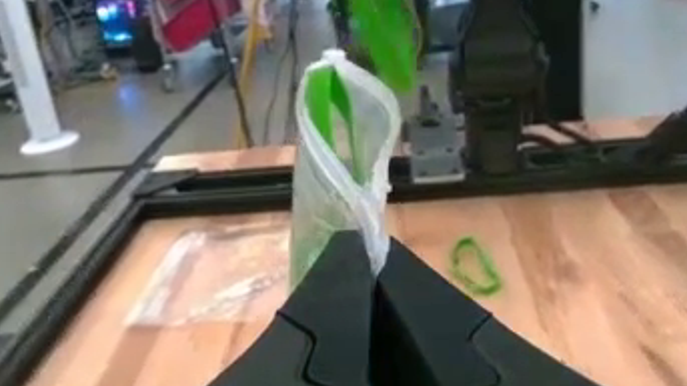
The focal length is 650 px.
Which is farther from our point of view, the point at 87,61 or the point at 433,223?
the point at 87,61

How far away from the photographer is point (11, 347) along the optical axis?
0.466 m

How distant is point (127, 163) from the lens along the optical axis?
2931mm

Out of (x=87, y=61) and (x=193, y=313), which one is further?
(x=87, y=61)

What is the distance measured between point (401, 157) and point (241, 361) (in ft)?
2.099

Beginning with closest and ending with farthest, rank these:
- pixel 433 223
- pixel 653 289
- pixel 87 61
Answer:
pixel 653 289 → pixel 433 223 → pixel 87 61

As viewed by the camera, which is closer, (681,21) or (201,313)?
(201,313)

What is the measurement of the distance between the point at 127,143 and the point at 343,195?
3.256 meters

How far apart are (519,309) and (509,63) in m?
0.222

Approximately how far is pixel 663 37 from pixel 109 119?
3073 millimetres

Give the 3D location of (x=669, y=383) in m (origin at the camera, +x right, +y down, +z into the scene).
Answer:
(0.192, 0.112, 0.398)

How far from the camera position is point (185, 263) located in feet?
1.922

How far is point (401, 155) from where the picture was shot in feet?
2.326

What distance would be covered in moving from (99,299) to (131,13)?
13.233 feet

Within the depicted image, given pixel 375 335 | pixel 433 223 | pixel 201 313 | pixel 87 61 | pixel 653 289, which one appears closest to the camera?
pixel 375 335

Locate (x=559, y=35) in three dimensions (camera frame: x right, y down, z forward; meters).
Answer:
(0.300, -0.221, 0.908)

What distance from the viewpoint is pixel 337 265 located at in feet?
0.299

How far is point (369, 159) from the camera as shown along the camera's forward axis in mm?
115

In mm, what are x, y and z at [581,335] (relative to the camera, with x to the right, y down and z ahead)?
(157, 94, 444)

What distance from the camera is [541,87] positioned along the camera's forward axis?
1.935 feet

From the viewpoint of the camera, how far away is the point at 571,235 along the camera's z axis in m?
0.558

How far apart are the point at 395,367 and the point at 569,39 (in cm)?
91.7

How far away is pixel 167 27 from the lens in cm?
366.9
